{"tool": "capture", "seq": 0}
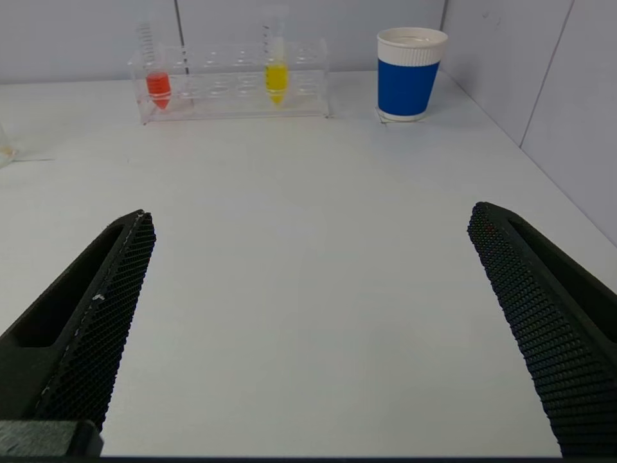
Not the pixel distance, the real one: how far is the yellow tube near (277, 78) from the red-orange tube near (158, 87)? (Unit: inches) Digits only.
5.8
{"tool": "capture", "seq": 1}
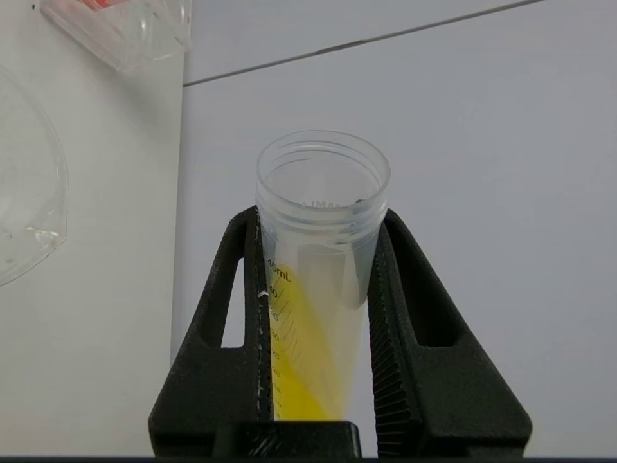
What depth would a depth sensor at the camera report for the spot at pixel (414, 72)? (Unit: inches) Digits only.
14.9
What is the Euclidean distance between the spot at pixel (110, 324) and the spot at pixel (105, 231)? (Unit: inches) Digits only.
2.8
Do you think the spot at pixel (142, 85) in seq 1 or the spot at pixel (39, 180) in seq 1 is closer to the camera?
spot at pixel (39, 180) in seq 1
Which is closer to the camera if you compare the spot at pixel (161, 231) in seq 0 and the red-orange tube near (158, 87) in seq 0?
spot at pixel (161, 231) in seq 0
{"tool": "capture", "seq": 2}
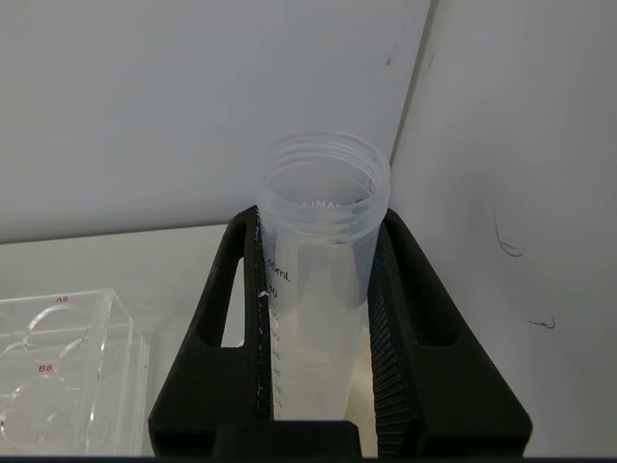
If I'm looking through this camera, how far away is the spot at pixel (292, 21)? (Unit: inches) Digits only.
9.4
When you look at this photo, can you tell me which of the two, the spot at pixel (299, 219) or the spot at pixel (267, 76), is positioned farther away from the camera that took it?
spot at pixel (267, 76)
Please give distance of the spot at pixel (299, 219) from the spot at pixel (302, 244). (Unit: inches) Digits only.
0.4
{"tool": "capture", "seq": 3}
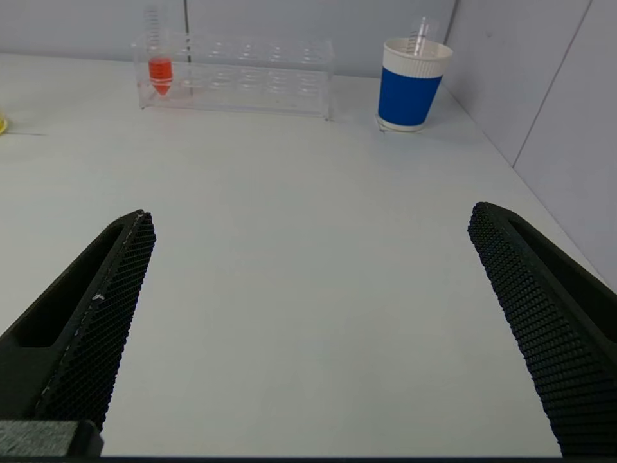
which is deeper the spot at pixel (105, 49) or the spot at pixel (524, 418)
spot at pixel (105, 49)
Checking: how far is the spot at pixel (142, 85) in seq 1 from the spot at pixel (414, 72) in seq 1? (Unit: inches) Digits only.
9.8
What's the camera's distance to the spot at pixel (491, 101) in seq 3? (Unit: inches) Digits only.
20.8
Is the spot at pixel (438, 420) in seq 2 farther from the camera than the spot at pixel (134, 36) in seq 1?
no
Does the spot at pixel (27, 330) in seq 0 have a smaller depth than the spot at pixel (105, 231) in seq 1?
yes
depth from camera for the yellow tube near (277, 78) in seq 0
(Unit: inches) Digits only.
19.6
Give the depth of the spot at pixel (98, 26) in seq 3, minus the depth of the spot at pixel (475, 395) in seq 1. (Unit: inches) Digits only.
21.3
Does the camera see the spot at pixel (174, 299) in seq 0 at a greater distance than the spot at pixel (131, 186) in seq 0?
no
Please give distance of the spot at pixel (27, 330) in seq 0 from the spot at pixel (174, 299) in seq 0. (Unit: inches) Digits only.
8.5
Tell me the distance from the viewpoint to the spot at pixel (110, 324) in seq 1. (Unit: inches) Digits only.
12.2
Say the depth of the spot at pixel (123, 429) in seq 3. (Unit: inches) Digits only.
8.1
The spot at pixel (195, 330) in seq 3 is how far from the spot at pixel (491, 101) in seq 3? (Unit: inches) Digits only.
18.0
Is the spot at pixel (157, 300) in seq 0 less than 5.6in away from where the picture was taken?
no
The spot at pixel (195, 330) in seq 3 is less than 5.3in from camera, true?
no
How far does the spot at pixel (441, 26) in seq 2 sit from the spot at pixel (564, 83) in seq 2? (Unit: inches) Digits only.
4.2
